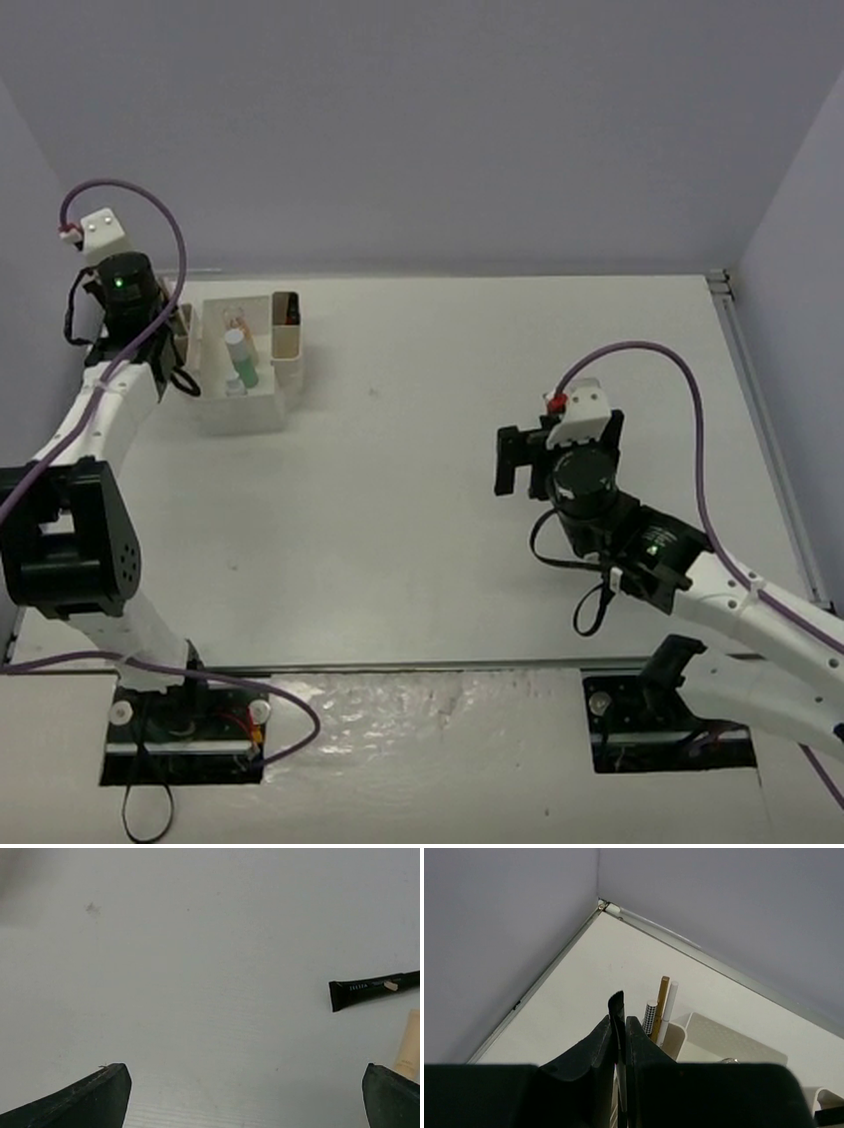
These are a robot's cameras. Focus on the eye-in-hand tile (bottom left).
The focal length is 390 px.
how far is the tan tube at (418, 1037) in front of gripper along the direction its pointing
I need it in millimeters. Leave out the unit.
135
The tan tube at (418, 1037), left of the hand or right of it?
right
How far sideways must you move the gripper to be aligned with the black tube at (382, 990)? I need it in millimeters.
right by 128
fingertips to the black tube at (382, 990), forward component along the approach axis only? I need it in millimeters. Leave out the unit.
177
